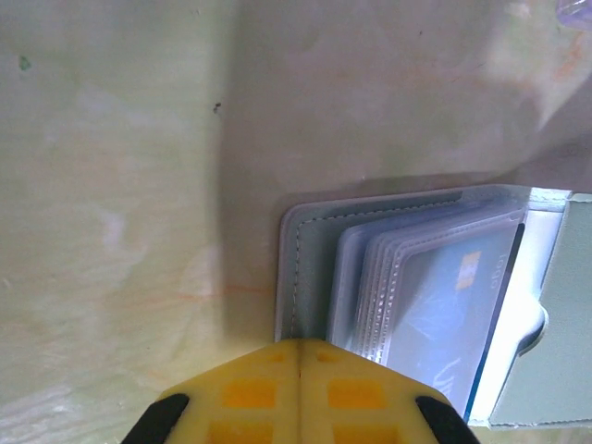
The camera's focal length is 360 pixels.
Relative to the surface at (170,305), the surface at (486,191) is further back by 3.7 centimetres.
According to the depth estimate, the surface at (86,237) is 6.3 centimetres from the camera.
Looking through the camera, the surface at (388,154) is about 9.1 centimetres away.
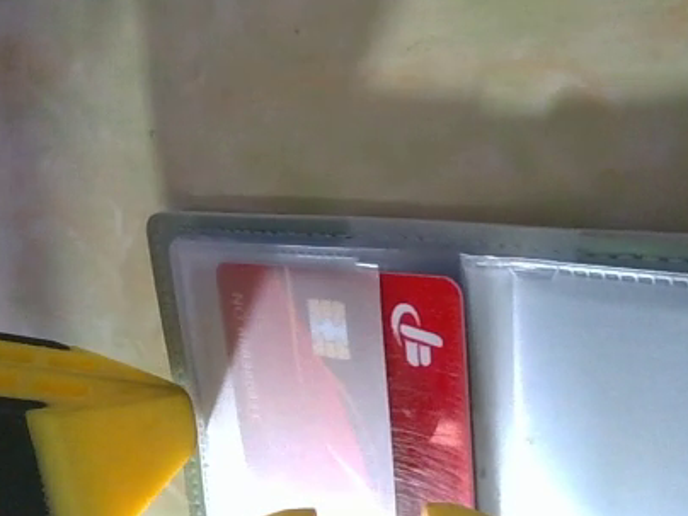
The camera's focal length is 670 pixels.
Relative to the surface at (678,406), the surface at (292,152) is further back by 4.4 centimetres.
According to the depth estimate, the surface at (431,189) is 11.0 centimetres from the camera.
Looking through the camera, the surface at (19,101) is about 19.1 centimetres away.
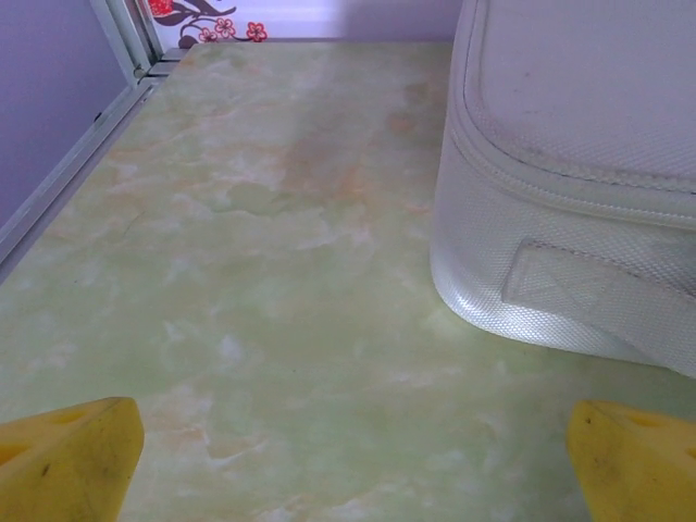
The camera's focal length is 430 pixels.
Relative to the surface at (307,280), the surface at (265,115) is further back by 10.1 centimetres.
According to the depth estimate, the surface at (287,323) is 19.5 centimetres from the camera.
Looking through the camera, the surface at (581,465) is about 9.0 centimetres away.
